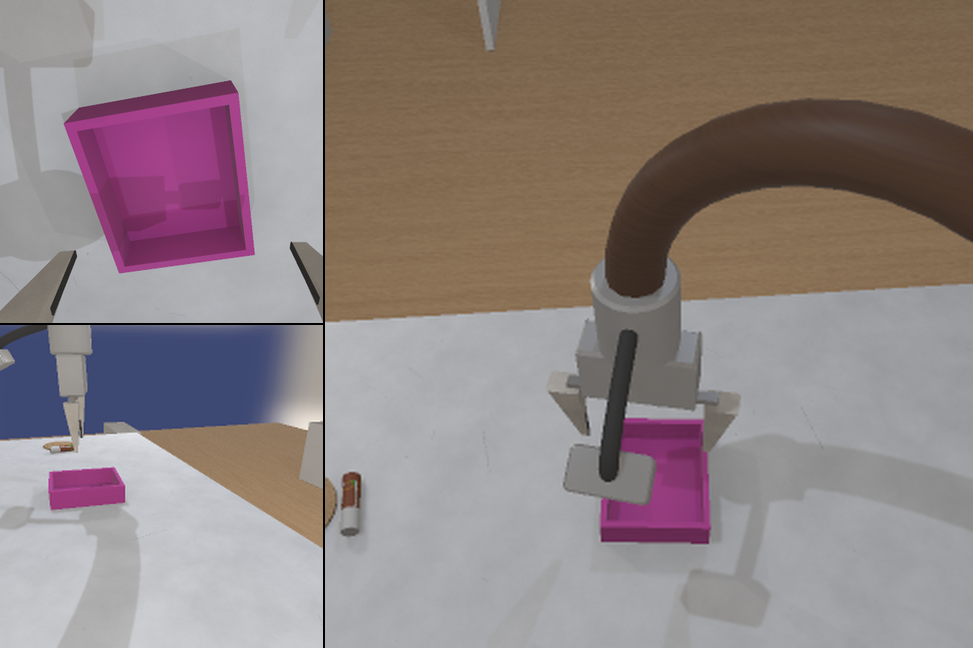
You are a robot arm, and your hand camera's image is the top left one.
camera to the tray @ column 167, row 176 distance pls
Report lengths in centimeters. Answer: 24.9 centimeters.
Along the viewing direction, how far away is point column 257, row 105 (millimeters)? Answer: 223 millimeters.
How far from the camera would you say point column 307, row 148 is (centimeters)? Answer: 23.5 centimeters.
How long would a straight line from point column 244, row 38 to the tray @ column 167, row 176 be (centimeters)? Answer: 11.2 centimeters.
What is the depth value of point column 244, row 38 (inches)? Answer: 8.0 inches.
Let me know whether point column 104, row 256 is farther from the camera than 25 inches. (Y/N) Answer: N.
